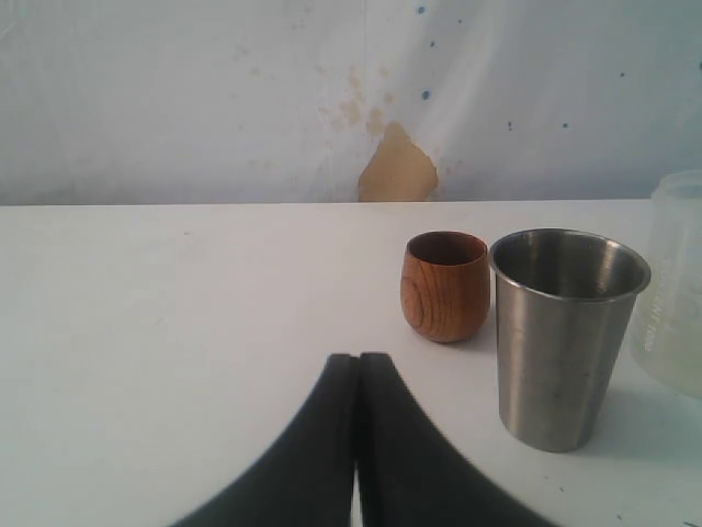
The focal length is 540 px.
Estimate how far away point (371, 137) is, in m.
0.716
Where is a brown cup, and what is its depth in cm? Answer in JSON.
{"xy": [444, 286], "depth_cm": 40.6}
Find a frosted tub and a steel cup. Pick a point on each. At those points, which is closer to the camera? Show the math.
Frosted tub: at (682, 286), depth ≈ 36.2 cm
Steel cup: at (566, 329), depth ≈ 29.4 cm
Depths: 29.4 < 36.2
Closer: steel cup
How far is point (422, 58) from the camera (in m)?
0.668
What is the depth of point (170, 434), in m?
0.366
